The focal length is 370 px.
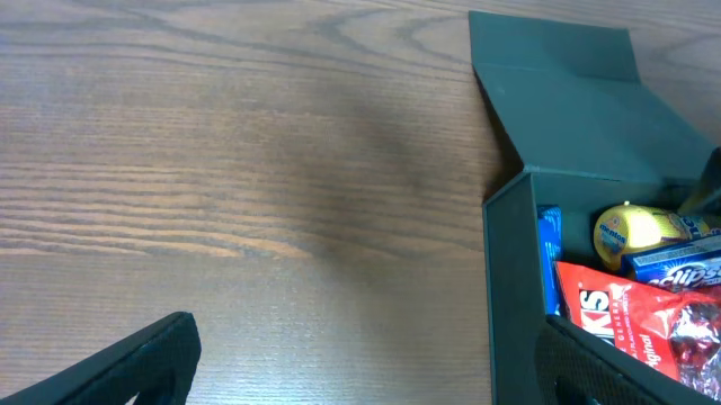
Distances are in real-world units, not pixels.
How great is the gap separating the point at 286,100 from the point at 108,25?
0.202 meters

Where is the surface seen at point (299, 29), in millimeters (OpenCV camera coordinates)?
(-70, -187, 393)

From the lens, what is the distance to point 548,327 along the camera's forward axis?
0.089m

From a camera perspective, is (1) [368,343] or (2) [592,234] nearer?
(1) [368,343]

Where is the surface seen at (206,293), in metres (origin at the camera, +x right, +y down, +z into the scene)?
(-0.128, 0.073, 0.298)

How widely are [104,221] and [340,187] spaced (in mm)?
204

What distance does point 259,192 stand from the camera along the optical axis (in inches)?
12.98

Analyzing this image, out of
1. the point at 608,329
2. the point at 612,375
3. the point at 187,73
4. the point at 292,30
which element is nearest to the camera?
the point at 612,375

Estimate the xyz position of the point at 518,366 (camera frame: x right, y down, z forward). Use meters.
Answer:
(0.113, 0.119, 0.266)

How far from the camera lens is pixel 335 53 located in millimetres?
388

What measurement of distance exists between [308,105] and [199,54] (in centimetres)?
12.4

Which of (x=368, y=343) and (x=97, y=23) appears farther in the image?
(x=97, y=23)

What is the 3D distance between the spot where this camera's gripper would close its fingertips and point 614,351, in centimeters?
5.6

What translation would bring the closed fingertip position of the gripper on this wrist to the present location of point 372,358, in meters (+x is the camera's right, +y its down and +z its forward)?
(0.008, 0.092, 0.199)

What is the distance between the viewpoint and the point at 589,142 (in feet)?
1.020

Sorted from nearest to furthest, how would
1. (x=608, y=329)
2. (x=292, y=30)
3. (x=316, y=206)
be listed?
(x=608, y=329), (x=316, y=206), (x=292, y=30)

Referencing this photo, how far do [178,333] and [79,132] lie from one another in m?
0.340

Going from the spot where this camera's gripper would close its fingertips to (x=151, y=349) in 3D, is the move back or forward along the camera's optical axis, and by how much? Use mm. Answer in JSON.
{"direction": "back", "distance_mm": 20}

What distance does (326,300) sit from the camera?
0.306 meters

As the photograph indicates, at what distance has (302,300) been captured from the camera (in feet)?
0.996

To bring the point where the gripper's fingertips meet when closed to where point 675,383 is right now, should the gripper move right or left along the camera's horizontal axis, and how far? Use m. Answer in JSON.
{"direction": "right", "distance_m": 0.054}

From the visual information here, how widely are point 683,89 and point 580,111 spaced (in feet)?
0.617

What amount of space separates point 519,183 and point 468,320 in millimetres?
123

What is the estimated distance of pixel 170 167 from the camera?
32.9 cm

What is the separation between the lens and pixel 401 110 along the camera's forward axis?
14.68 inches

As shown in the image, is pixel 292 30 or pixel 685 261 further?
pixel 292 30

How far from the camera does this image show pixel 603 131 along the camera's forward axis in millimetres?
326
